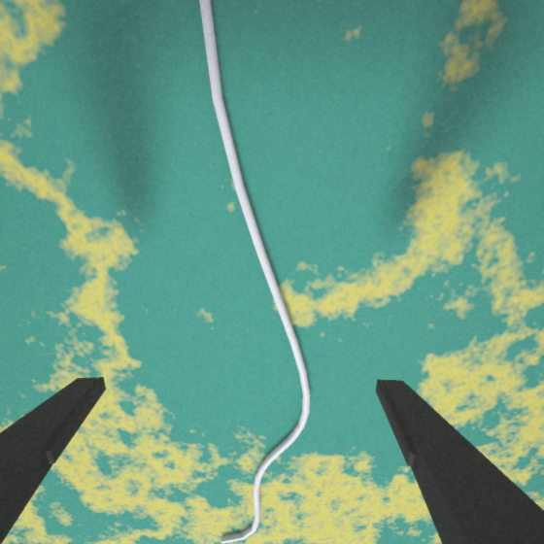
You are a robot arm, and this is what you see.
Query: camera to pixel (114, 397) distance pls
Answer in inches. Reply in plain English.
Result: 6.6 inches.
Query: From where this photo was taken, how far away is pixel (206, 276), in inches? Reply in plain English.
Result: Close to 5.6 inches.
Query: what depth is pixel (452, 380) at
Answer in inches. Reply in plain English.
Result: Maybe 6.5 inches.
Query: Which of pixel (421, 22) or pixel (474, 411) is the shorter distance from the camera? Reply in plain English.
Result: Pixel (421, 22) is closer.
Query: Camera distance of pixel (326, 255), in inches? Reply in plain English.
Result: 5.5 inches from the camera.
Query: How far into the scene is pixel (347, 255), counting from the camera, in inches? Reply in plain English.
Result: Roughly 5.5 inches.
Query: Judging from the image, how far is pixel (326, 255) from pixel (206, 276), in inches? Reply in plain English.
Result: It comes to 2.1 inches.
Query: Please give distance of pixel (421, 22) from pixel (347, 255). Answer in inches. Reply in plain English.
Result: 3.4 inches or so.
